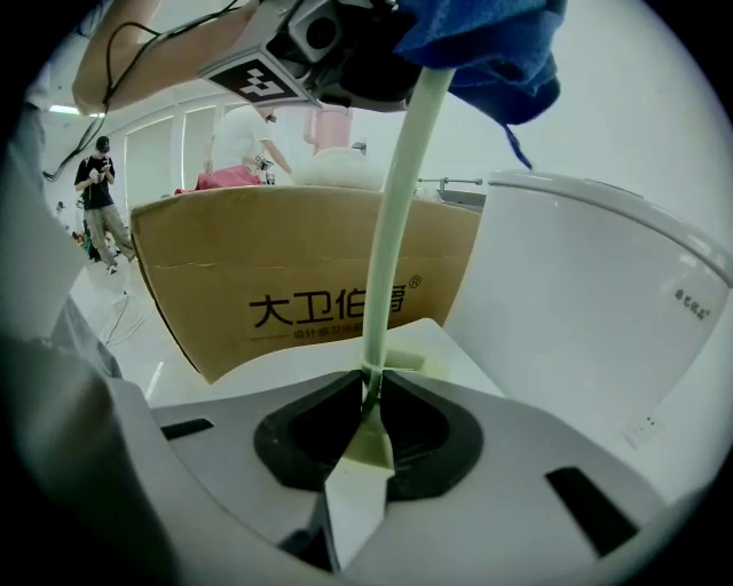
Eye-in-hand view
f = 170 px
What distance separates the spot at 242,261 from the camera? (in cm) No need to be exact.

About 25 centimetres

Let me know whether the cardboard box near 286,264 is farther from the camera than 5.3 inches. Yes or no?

Yes

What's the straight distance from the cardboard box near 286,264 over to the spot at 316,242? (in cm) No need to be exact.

About 7 centimetres

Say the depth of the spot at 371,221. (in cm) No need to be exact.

About 30 centimetres

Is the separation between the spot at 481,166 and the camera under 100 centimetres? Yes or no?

Yes

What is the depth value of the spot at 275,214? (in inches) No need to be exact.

About 10 inches

